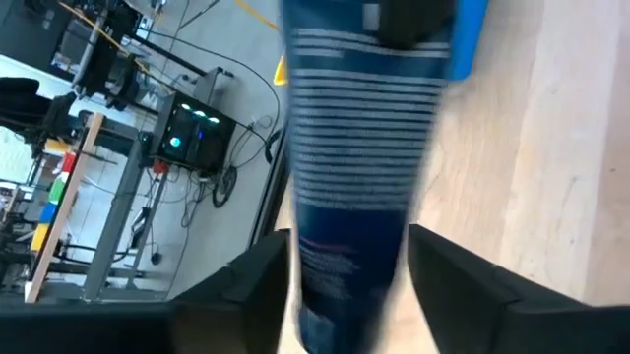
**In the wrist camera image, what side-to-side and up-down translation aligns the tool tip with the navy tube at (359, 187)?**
Right 0mm, then up 27mm.

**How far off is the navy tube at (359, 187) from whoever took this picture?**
79mm.

